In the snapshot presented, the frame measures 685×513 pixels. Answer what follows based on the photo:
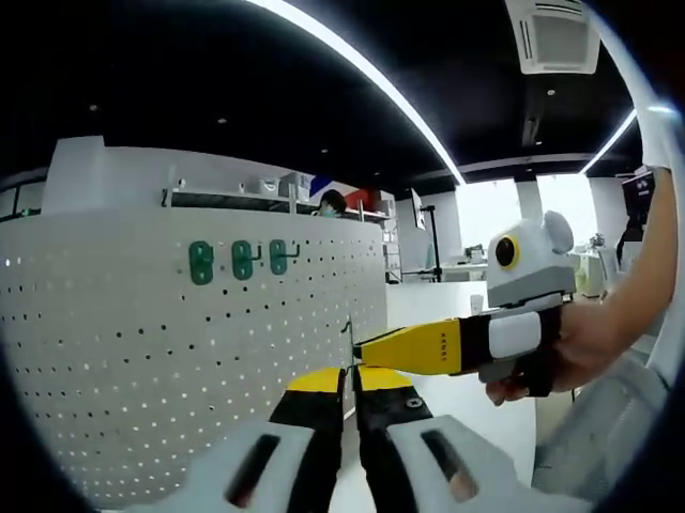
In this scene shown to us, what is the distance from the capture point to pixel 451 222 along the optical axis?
17.035 feet

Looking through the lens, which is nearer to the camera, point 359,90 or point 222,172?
point 359,90

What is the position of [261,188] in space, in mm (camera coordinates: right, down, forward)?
(-998, -867, 2473)

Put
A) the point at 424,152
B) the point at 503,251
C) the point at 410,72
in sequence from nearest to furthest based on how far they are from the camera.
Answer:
the point at 503,251
the point at 410,72
the point at 424,152

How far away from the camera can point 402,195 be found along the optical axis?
5.434 meters

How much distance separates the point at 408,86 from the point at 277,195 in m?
2.198

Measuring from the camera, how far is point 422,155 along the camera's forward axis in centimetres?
385.6

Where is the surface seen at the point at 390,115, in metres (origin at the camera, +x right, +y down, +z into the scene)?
(0.615, -2.015, 2.629)

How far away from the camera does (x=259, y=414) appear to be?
0.754ft

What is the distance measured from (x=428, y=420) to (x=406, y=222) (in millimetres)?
5668

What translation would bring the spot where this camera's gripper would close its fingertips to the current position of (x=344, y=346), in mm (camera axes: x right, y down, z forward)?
(0, 97, 248)

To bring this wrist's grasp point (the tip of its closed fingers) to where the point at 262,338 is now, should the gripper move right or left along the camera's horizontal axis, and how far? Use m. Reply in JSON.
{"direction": "left", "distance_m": 0.098}

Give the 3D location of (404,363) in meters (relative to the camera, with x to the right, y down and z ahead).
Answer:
(0.028, 0.049, 0.098)

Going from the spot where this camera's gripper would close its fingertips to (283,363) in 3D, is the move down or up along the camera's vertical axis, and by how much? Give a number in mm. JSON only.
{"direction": "down", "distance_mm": 85}

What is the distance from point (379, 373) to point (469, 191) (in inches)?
241.35

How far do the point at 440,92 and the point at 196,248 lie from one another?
331.1 cm

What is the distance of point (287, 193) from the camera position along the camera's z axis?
8.938 ft

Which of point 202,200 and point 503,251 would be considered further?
point 202,200

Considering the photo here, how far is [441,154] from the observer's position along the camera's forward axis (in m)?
3.323

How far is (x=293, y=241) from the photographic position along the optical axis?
300 millimetres

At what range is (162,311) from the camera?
0.160 metres

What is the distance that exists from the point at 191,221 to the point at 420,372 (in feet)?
0.768

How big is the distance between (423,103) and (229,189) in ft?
9.380

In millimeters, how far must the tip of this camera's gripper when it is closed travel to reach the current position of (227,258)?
169

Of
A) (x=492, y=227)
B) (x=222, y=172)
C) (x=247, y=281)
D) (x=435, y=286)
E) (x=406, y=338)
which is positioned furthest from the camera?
(x=492, y=227)

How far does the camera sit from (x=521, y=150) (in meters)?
3.359

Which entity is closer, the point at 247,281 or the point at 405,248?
the point at 247,281
